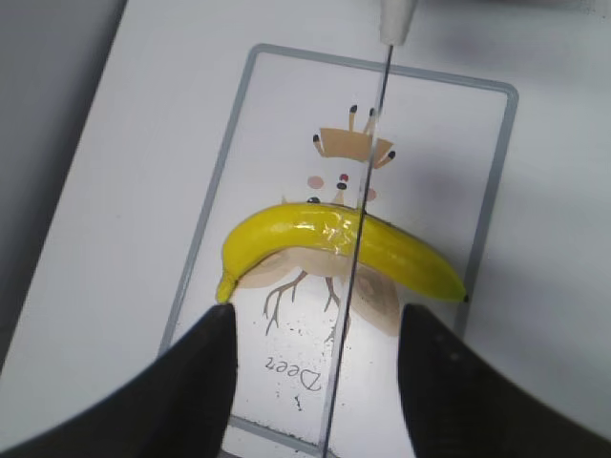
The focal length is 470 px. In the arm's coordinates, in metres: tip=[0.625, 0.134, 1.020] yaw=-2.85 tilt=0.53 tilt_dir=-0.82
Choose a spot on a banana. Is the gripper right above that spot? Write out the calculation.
Banana: at (321, 226)
Spot straight below the gripper: (393, 295)
Error right in the image ~ -0.048 m
Error up in the image ~ 0.049 m
Image right, in the arm's axes = (cos(yaw), sin(yaw)) = (cos(-2.85), sin(-2.85)) = (-0.958, -0.287)
Image up, in the arm's axes = (-sin(yaw), cos(yaw)) = (0.287, -0.958)
Move = error right * image right + error up * image up = -0.048 * (-0.958, -0.287) + 0.049 * (0.287, -0.958) = (0.060, -0.033) m
New position = tip + move = (0.625, 0.134) + (0.060, -0.033) = (0.685, 0.101) m
Length of the move = sqrt(0.060**2 + (-0.033)**2) = 0.068 m
Lined up (within 0.02 m)? 0.068 >= 0.02, so no
